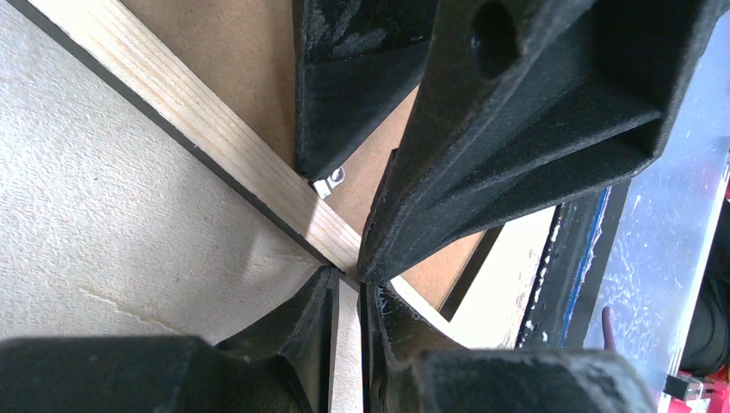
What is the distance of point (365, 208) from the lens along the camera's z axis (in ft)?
0.52

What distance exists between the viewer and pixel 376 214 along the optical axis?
0.09m

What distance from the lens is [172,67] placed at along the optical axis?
97 mm

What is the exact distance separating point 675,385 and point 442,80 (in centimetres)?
76.6

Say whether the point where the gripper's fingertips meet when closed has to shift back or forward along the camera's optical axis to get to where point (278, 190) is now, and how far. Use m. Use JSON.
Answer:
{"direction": "back", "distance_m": 0.028}

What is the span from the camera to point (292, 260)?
0.15 meters

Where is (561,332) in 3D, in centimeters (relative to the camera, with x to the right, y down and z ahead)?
(16.3, 10.5, 31.4)

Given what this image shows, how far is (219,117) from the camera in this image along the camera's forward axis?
0.11 meters

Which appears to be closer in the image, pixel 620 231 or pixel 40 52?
pixel 40 52

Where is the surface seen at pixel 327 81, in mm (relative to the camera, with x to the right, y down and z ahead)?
(-12, -37, 106)

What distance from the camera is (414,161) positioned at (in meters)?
0.07

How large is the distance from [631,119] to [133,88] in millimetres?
112

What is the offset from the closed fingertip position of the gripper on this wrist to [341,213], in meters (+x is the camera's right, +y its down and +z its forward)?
(-0.004, -0.023, 0.001)

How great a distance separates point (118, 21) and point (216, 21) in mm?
31

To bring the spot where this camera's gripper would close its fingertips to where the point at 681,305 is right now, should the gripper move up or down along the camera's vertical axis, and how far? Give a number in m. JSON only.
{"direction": "down", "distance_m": 0.124}

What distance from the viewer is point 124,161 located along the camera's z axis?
4.28 inches

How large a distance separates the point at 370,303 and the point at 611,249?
343 millimetres

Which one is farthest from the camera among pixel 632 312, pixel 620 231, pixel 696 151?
pixel 696 151

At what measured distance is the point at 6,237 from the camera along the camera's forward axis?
3.76 inches

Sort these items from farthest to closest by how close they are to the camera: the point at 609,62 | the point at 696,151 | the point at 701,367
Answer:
1. the point at 701,367
2. the point at 696,151
3. the point at 609,62

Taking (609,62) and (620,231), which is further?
(620,231)

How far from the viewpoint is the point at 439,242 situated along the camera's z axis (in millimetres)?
103

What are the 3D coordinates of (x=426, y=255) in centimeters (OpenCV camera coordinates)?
(1.6, 1.3, 10.6)

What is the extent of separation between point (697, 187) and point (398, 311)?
65.1 centimetres

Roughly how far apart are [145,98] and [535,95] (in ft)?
0.30

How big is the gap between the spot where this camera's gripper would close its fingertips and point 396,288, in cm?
2.4

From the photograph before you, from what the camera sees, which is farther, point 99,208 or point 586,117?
point 99,208
